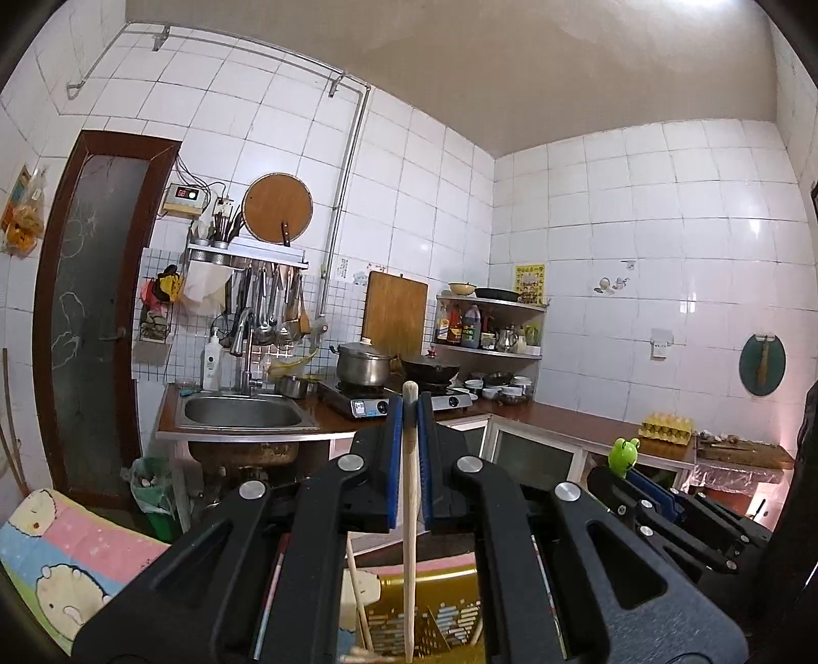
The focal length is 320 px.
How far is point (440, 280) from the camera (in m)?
2.12
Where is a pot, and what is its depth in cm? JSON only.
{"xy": [362, 365], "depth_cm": 132.8}
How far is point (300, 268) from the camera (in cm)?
144.6
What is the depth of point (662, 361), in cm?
135.4
